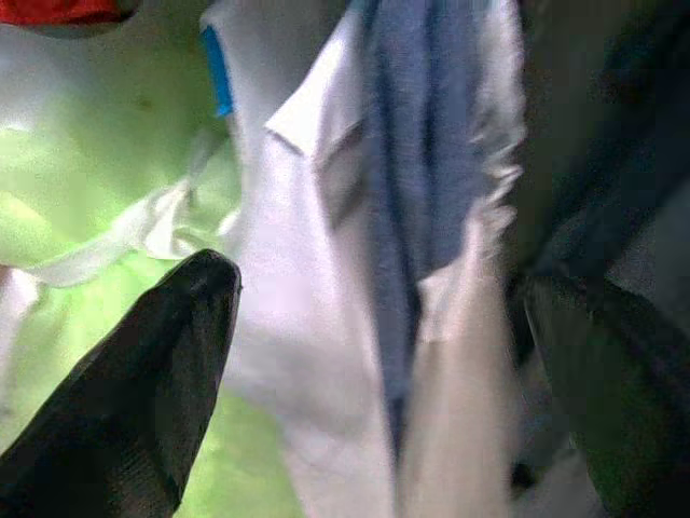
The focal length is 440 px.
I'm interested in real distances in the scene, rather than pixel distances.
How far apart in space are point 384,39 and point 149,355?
13.8 centimetres

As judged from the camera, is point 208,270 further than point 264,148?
No

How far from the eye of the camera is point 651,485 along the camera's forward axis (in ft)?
0.208

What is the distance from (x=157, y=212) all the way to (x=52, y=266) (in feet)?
0.315

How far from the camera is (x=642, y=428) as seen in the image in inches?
2.52

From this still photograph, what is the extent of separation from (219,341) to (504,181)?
19.0 centimetres

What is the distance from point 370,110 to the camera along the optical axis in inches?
7.13

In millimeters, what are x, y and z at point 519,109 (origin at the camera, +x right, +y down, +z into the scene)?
(78, -67, 198)

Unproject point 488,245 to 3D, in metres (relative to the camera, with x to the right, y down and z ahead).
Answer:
(0.091, -0.006, 0.280)

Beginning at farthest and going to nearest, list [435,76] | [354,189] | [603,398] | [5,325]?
[5,325] > [354,189] > [435,76] > [603,398]

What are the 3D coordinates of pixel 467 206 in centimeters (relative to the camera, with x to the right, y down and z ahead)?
(6.0, -2.4, 21.8)

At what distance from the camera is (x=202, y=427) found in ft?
0.269

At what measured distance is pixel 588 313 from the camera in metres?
0.076

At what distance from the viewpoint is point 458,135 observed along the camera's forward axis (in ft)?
0.608

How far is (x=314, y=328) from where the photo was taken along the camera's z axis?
0.731 ft

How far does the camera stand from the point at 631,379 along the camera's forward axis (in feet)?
0.215

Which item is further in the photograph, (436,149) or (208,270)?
(436,149)

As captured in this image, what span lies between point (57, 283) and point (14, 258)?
39 millimetres

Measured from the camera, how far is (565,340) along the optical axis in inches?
3.35

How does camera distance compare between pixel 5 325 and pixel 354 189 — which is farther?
pixel 5 325

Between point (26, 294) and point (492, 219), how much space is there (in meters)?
0.382

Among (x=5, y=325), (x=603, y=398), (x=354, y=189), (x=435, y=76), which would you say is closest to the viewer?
(x=603, y=398)

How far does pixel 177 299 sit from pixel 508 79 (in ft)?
0.565
